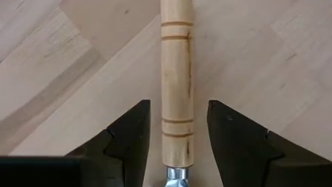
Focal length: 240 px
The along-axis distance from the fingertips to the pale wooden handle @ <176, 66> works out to 1.7 centimeters.
